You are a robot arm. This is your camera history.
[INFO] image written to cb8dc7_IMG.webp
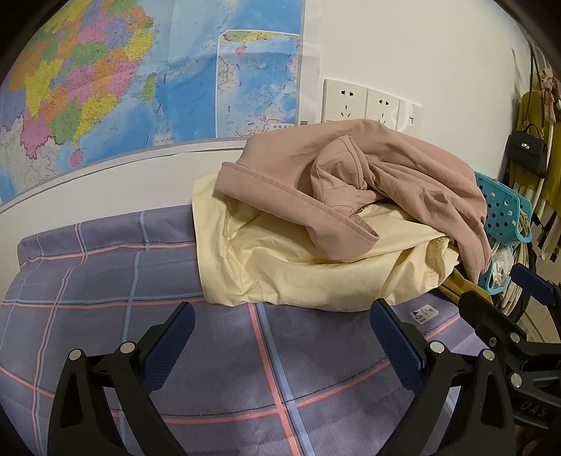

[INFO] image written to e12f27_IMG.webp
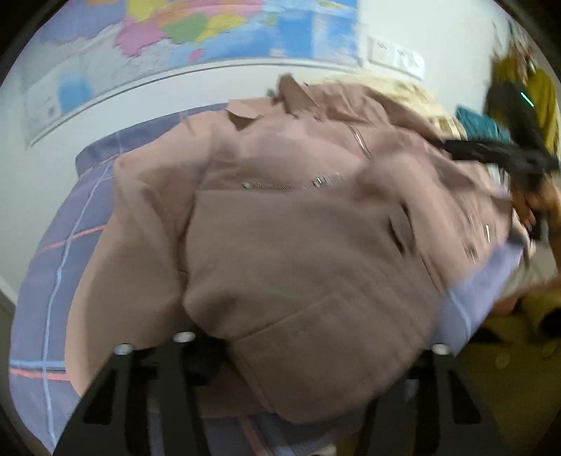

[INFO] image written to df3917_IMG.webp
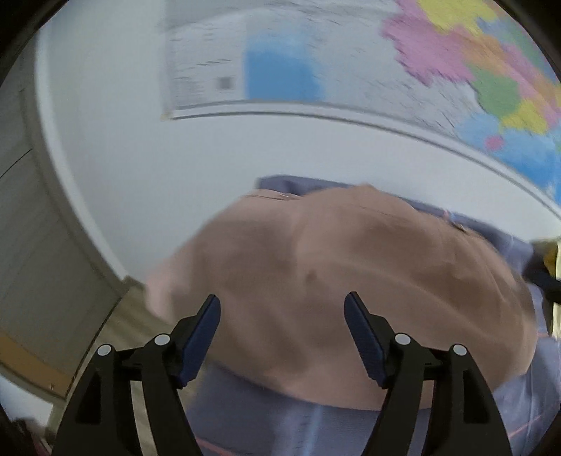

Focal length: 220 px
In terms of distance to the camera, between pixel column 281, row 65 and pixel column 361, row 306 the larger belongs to pixel column 281, row 65.
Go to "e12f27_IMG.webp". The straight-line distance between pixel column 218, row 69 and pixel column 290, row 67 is 153mm.
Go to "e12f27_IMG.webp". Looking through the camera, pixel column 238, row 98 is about 381mm away.
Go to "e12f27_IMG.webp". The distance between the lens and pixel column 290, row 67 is 361mm.
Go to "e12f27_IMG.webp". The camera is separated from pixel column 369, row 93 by 355mm.
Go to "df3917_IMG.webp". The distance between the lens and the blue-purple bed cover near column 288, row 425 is 112mm.
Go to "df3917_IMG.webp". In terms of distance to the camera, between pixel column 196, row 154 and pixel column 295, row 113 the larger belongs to pixel column 196, row 154.
